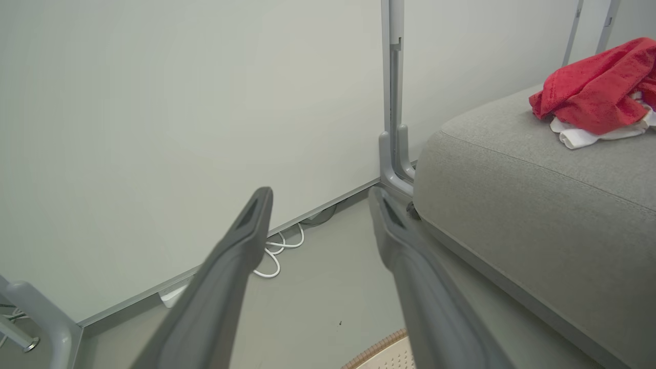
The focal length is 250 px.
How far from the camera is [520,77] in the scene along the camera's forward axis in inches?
42.43

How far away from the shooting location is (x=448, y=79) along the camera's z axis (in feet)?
2.791

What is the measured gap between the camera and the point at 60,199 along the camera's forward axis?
448 millimetres

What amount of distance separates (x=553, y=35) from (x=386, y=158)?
104.4 centimetres

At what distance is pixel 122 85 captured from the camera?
43.3cm

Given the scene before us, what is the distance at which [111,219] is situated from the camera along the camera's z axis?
0.507m

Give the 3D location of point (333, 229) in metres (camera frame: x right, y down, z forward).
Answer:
(0.019, 0.171, 0.803)

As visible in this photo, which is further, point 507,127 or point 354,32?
point 354,32

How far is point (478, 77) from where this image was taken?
0.930 metres

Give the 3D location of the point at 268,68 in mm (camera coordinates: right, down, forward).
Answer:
(-131, -237, 548)

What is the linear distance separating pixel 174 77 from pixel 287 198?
390mm

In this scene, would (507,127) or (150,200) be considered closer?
(507,127)

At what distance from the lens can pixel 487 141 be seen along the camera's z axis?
453mm

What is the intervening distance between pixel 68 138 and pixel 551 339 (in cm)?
96.0

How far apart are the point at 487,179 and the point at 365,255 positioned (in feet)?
1.256

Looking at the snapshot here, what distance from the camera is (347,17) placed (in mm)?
591

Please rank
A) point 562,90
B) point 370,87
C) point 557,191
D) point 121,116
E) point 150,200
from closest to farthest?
1. point 557,191
2. point 562,90
3. point 121,116
4. point 150,200
5. point 370,87

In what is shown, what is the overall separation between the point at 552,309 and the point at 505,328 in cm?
13.2

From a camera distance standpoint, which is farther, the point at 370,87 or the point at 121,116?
the point at 370,87

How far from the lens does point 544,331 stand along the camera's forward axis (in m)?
0.463

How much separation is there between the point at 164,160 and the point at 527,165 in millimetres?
668

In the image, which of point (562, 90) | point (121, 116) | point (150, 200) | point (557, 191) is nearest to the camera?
point (557, 191)

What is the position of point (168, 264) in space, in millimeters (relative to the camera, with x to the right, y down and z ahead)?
(-396, 219, 610)
